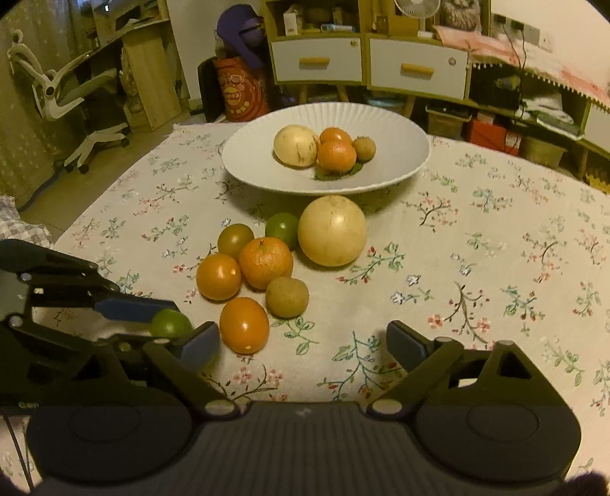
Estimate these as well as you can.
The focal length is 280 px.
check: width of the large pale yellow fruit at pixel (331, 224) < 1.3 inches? no
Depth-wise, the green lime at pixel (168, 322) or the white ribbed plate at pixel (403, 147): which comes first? That's the green lime.
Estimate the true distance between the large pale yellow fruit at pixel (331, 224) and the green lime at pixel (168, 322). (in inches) approx 4.8 inches
